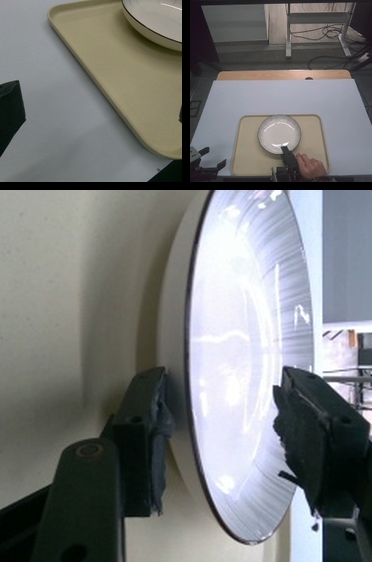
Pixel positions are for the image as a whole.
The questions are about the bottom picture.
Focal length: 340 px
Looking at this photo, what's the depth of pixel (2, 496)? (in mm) 86 mm
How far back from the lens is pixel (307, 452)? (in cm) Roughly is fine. 8 cm
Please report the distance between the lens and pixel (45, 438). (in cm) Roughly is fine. 10 cm
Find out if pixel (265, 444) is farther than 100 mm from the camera yes
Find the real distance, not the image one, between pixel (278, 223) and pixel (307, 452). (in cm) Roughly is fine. 18 cm
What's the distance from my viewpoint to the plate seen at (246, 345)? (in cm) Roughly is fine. 20 cm
